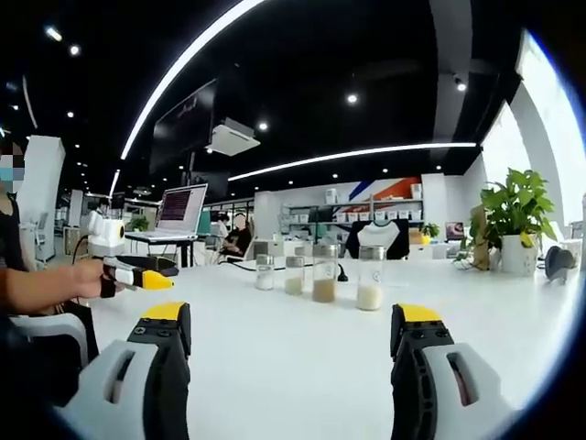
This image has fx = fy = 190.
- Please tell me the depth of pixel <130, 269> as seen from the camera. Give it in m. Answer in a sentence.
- It's 0.204 meters away.
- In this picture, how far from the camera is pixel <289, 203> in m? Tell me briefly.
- Roughly 5.958 meters from the viewpoint.
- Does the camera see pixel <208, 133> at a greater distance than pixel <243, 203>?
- no
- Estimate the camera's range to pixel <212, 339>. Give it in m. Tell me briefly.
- Roughly 0.200 meters from the viewpoint.
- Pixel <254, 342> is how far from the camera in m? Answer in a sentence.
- It's roughly 0.208 meters from the lens.
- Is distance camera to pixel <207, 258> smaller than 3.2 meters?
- yes
